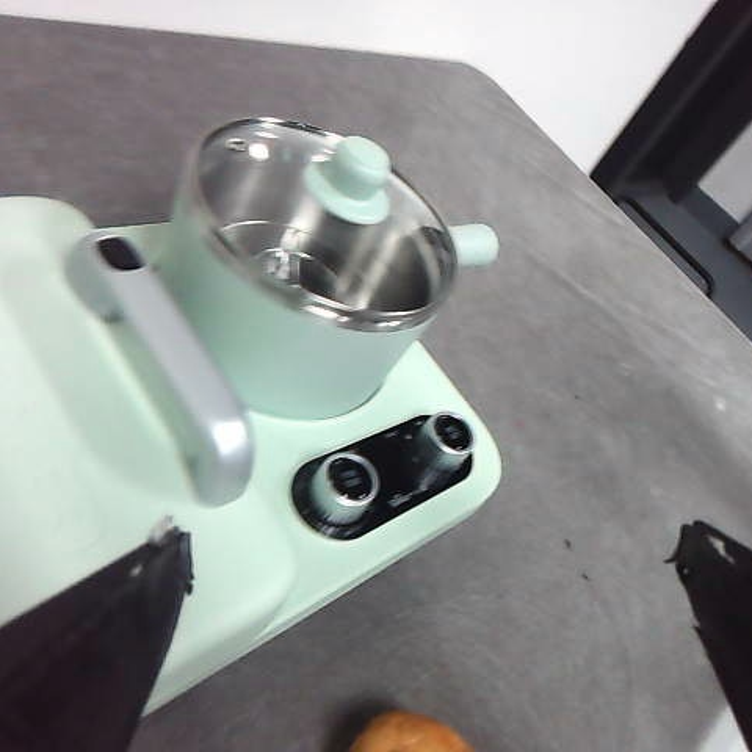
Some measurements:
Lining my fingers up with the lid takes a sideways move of 7 cm left.
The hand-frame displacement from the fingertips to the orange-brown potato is 2 cm left, 22 cm down and 17 cm forward.
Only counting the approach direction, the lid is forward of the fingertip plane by 29 cm.
